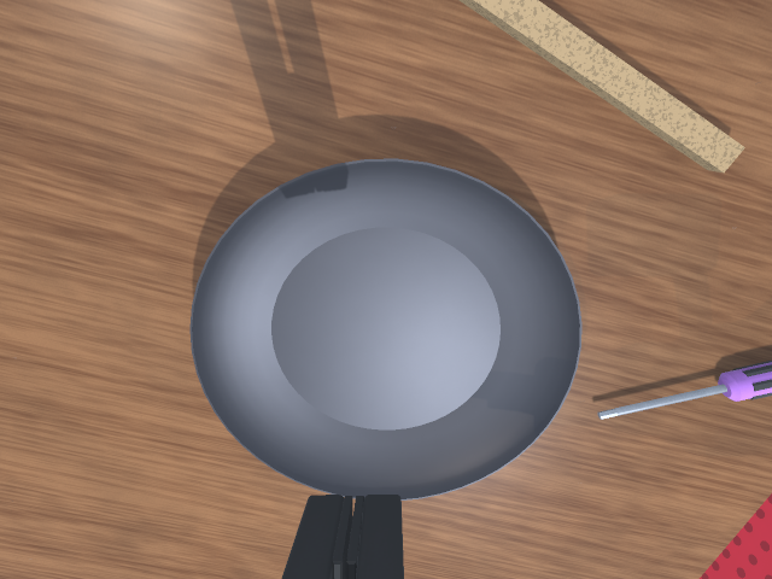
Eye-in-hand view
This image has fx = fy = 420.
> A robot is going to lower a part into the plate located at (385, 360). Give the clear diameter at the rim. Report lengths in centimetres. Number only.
20.2
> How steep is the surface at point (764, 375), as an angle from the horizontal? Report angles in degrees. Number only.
54
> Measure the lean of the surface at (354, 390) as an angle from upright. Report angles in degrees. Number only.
90
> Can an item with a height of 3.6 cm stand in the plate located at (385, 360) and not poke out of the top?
no
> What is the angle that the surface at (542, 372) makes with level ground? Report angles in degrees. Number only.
31
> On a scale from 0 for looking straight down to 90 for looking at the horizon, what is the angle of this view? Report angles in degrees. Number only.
22
